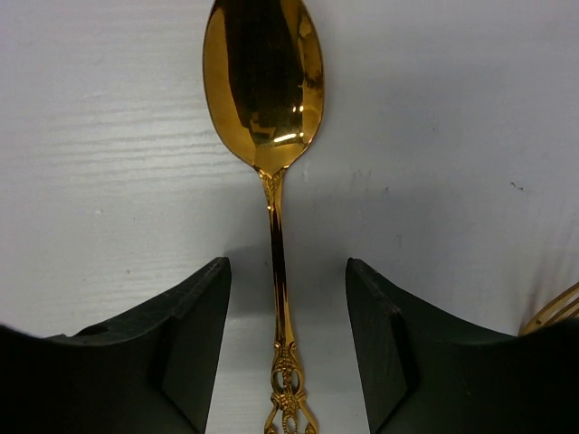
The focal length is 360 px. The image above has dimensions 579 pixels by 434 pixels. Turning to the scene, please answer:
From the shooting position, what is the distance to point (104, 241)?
0.492 feet

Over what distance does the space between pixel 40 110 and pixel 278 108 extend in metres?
0.095

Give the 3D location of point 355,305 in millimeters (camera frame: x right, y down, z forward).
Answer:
(25, 32, 129)

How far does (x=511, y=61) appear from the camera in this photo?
0.450 feet

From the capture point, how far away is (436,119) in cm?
14.1

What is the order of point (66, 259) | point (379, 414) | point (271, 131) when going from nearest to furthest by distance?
point (379, 414)
point (271, 131)
point (66, 259)

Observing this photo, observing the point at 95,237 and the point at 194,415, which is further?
the point at 95,237

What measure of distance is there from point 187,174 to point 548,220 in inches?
6.01

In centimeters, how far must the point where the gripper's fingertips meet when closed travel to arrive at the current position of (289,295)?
1.5

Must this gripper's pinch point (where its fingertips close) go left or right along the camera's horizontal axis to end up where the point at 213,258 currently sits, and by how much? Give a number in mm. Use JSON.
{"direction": "left", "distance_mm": 31}

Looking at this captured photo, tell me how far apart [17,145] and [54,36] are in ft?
0.148

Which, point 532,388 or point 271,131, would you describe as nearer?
point 532,388

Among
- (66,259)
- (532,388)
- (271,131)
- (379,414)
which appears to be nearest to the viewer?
(532,388)

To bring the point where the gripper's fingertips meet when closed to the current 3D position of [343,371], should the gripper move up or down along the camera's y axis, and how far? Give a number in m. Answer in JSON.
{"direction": "down", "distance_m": 0.051}

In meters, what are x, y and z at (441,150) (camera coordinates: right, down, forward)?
(0.063, -0.026, 0.143)

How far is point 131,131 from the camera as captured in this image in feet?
0.462

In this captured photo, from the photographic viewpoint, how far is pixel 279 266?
14.8 cm

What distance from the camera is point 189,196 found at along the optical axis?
0.146 m

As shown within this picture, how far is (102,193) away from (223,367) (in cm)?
9.3

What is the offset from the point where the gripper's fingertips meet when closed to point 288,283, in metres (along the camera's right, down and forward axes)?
(0.001, 0.009, 0.005)

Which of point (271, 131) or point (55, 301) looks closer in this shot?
point (271, 131)

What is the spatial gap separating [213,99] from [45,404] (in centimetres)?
10.6

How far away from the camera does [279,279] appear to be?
15.0cm

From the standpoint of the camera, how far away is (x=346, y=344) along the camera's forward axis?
0.161 metres

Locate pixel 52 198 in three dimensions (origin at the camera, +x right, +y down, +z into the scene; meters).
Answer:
(-0.097, -0.007, 0.146)

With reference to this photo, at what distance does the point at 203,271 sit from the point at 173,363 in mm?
44

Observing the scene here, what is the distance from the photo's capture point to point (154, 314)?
86mm
